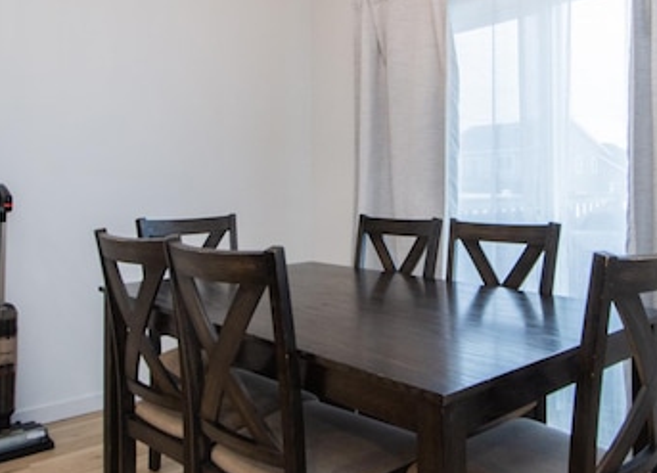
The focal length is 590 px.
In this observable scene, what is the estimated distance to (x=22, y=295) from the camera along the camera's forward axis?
2.87 meters

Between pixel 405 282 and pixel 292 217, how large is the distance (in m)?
1.80

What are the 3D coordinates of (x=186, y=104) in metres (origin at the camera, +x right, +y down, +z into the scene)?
(-0.82, -0.77, 3.34)

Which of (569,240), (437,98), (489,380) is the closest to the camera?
(489,380)

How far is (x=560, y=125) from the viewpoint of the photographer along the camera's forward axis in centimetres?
256

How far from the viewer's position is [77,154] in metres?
2.98

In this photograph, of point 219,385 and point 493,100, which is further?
point 493,100

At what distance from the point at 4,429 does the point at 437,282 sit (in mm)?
2005

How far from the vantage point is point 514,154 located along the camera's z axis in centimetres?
275

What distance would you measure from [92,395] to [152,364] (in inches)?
64.8

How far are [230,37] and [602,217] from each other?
2.32 metres

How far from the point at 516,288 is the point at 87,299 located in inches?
83.9

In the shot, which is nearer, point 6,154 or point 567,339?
point 567,339

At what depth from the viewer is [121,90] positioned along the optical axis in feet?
10.2

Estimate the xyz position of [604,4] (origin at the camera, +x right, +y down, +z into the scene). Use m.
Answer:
(1.15, -0.97, 2.37)

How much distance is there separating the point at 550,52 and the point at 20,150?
252cm

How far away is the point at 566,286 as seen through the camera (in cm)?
257

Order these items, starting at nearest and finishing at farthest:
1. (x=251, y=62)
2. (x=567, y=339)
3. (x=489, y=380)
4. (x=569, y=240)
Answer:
(x=489, y=380) < (x=567, y=339) < (x=569, y=240) < (x=251, y=62)

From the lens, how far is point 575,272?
8.29 ft

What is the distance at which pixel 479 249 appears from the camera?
226 centimetres

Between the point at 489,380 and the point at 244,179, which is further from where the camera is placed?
the point at 244,179

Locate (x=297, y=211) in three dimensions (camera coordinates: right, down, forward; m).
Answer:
(-0.20, -0.18, 3.88)

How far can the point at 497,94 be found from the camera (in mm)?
2792
